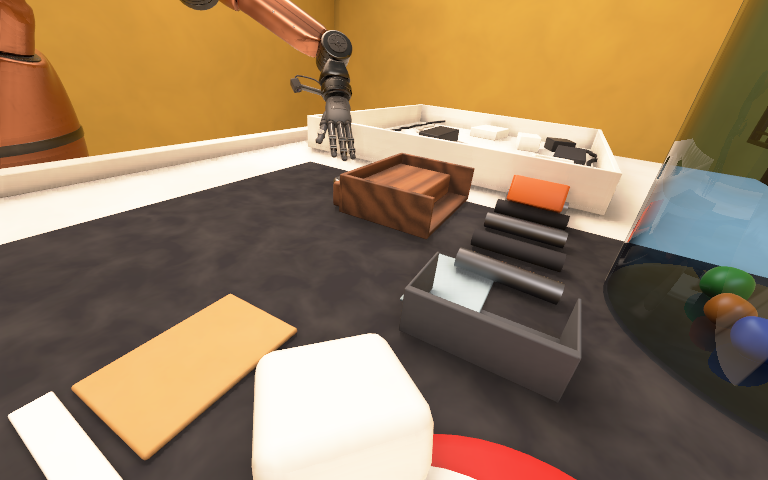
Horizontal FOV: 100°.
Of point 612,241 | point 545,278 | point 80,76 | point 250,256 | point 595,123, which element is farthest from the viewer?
point 595,123

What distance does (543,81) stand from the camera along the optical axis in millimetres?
2255

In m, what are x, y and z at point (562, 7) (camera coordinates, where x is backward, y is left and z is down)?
(-2.061, -1.142, -1.487)

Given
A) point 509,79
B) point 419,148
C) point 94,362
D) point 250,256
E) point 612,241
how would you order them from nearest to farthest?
1. point 94,362
2. point 250,256
3. point 612,241
4. point 419,148
5. point 509,79

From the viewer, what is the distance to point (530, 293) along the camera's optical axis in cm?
36.5

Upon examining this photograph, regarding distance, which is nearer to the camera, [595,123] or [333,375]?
[333,375]

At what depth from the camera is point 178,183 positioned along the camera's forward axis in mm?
629

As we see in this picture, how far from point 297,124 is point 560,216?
8.790ft

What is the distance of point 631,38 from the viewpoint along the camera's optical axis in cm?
196.1

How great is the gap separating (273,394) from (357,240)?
0.30 m

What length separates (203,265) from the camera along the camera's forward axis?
1.219 ft

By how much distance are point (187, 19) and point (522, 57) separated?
6.996 ft

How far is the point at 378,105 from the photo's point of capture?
2919 millimetres

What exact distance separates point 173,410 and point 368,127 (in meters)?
0.76

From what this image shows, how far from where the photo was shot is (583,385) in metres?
0.27

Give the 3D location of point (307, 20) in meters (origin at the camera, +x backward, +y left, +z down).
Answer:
(-0.659, 0.156, -0.449)

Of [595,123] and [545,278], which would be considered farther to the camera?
[595,123]

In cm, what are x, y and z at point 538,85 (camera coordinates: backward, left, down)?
(-227.8, -109.2, -109.2)

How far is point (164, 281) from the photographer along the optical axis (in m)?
0.34

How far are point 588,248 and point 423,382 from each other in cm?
38.8

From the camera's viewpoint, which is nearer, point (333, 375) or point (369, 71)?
point (333, 375)

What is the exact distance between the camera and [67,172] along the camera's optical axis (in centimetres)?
56.7

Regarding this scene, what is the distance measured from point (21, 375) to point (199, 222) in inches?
10.31
